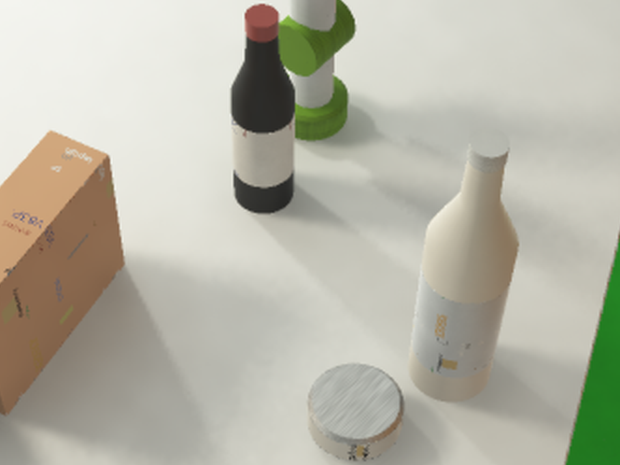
Distance from the surface at <333, 415> to the surface at <172, 2>? Use centimetres. Roughly is fine. Just the number.
59
distance from camera to the box near <25, 271>? Use centimetres. Roughly is fine. Just the number.
117
Less than 60 centimeters from the camera: is that where the bottle near <262, 118> is? Yes or no?
no
What is the depth value of the surface at <320, 111>? Use centimetres. Roughly is fine. Just the number.
143
Quick one: depth of the surface at <114, 320>? Use centimetres. Roughly is fine. Just the number.
131
Between the surface at <238, 55> and the surface at <600, 352>, which is nearer the lens?
surface at <238, 55>
Who is nearer to the camera, the surface at <333, 415> or the surface at <172, 2>?
surface at <333, 415>
What's the z-distance of the surface at <292, 17> from the camera? Use centimetres. Roughly is fine. Just the number.
136
